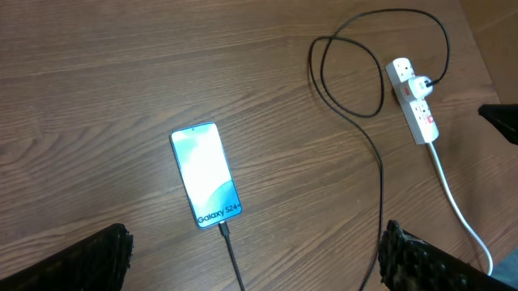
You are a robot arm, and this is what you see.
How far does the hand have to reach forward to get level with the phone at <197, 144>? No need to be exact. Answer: About 31 centimetres.
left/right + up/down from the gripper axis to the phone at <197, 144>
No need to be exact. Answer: You'd move 10 centimetres left and 11 centimetres down.
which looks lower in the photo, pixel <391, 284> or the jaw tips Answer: Pixel <391, 284> is lower in the photo.
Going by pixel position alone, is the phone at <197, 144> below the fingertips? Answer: No.
